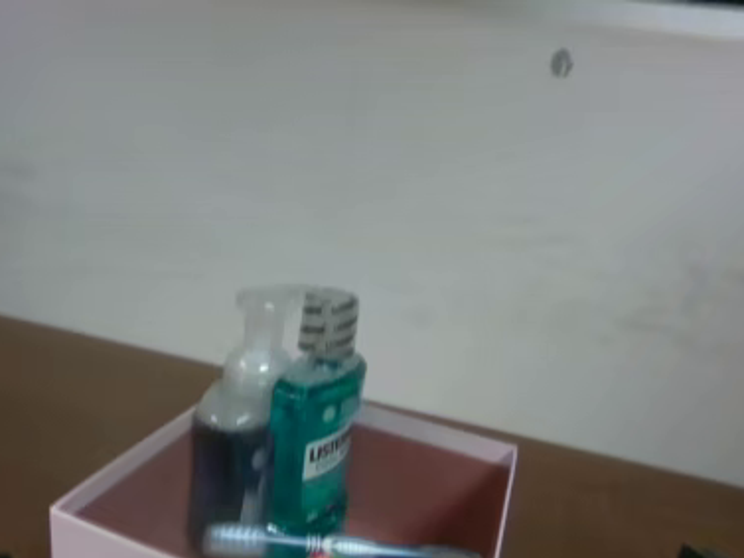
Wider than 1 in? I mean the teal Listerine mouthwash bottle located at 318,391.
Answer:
Yes
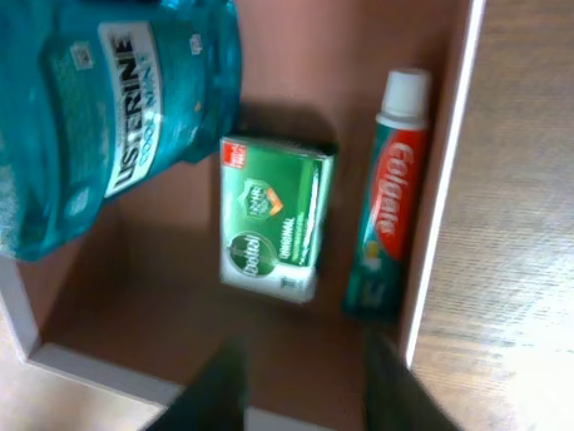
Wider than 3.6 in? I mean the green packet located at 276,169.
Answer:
No
